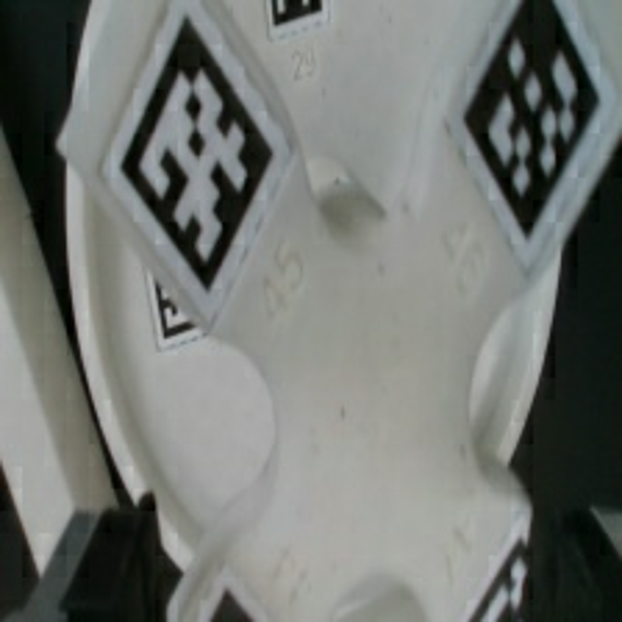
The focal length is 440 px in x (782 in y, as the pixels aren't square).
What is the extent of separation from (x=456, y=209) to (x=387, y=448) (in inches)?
1.22

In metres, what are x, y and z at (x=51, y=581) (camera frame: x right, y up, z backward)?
(-0.040, -0.023, -0.066)

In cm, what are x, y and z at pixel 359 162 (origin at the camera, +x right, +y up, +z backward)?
(2.0, 3.6, -19.4)

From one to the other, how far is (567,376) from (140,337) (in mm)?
206

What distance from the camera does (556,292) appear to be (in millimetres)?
213

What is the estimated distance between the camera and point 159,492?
20.3 centimetres

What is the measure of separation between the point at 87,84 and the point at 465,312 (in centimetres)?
7.5

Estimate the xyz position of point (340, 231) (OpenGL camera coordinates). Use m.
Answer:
(0.005, 0.008, -0.086)

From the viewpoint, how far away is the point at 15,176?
0.180m

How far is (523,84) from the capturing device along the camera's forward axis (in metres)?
0.085

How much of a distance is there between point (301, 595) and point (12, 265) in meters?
0.142

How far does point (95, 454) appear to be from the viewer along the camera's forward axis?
7.58 inches

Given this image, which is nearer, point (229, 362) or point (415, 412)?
point (415, 412)

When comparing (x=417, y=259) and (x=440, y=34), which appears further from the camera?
(x=440, y=34)

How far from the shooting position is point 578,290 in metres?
0.214

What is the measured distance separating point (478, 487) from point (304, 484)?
0.126ft

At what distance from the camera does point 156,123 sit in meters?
0.079

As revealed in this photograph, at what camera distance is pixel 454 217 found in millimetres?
87

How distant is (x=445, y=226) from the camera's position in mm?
87

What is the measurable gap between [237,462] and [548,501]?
0.161m

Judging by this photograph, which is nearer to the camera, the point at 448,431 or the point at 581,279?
the point at 448,431
